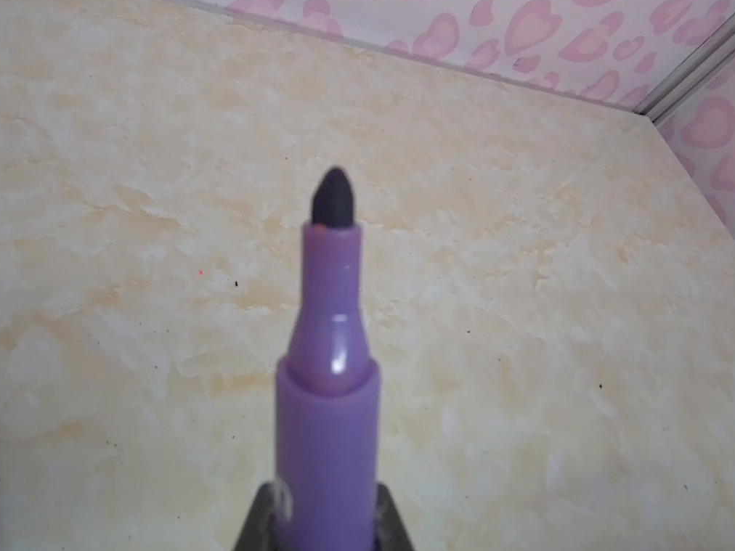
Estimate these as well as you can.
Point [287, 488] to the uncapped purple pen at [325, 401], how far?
about 14 mm
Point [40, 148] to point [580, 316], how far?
about 455 mm
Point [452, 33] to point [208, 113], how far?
about 353 mm
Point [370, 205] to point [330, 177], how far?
about 357 mm
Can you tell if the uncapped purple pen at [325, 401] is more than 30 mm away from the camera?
yes
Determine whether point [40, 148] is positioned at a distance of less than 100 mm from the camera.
no
